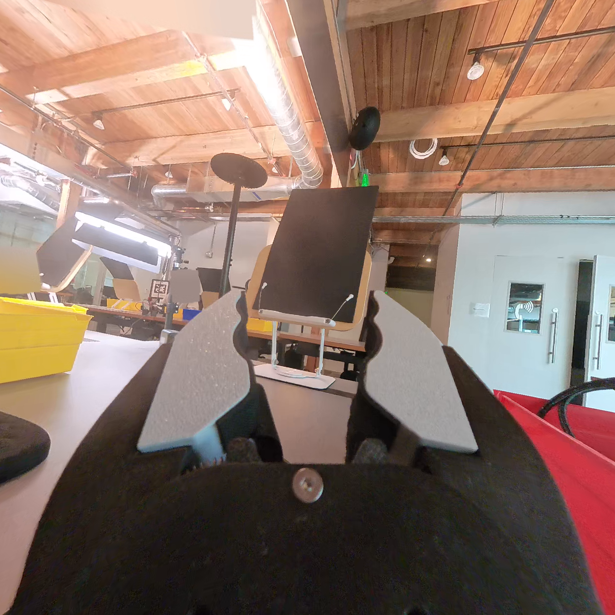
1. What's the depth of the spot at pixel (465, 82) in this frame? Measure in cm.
261
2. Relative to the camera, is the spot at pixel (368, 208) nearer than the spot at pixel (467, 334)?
yes
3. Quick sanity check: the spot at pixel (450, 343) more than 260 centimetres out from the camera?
yes
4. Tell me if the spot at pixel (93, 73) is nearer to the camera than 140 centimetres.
no
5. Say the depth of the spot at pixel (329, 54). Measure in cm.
191
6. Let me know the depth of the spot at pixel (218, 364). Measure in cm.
8
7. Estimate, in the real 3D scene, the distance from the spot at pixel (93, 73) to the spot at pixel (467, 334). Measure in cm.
598
